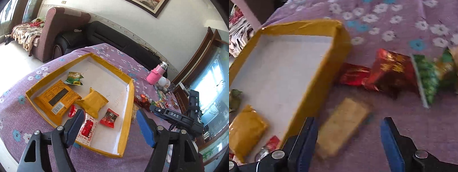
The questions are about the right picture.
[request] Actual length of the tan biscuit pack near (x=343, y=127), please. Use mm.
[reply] 77 mm end to end.
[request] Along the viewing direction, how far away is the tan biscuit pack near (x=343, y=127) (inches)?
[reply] The tan biscuit pack near (x=343, y=127) sits about 7.3 in away.
